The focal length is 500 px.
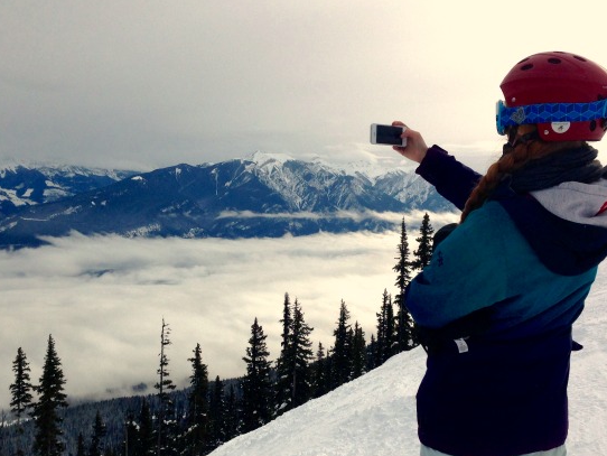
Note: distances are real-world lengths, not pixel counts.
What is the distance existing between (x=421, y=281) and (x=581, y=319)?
9.64 meters

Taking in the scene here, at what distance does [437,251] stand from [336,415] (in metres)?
7.39

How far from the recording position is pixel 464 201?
315cm

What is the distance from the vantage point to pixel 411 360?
522 inches

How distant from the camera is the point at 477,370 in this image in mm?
2166

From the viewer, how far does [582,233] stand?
1.99m

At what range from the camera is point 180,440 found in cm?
4924

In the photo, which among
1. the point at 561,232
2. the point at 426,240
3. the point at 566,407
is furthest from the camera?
the point at 426,240

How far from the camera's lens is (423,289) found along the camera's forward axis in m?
2.12

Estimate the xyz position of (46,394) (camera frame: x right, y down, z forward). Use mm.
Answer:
(-20803, 13558, 40617)

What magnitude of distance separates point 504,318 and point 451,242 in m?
0.42

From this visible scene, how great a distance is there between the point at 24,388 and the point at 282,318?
24.1m

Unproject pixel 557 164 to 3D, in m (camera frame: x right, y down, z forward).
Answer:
(1.07, -0.27, 2.08)

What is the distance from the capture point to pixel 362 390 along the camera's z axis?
11.0 meters

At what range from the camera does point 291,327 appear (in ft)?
158

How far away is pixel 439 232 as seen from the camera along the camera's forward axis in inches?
90.1

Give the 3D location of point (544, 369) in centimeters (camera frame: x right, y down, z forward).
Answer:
(112, 65, 228)

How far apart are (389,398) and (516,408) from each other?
252 inches

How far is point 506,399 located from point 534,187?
3.11 feet

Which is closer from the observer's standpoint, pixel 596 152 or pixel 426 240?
pixel 596 152

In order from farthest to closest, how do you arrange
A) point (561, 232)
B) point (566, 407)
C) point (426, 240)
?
point (426, 240) > point (566, 407) > point (561, 232)

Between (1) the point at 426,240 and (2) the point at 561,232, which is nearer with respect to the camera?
(2) the point at 561,232

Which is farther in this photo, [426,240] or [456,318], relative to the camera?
[426,240]
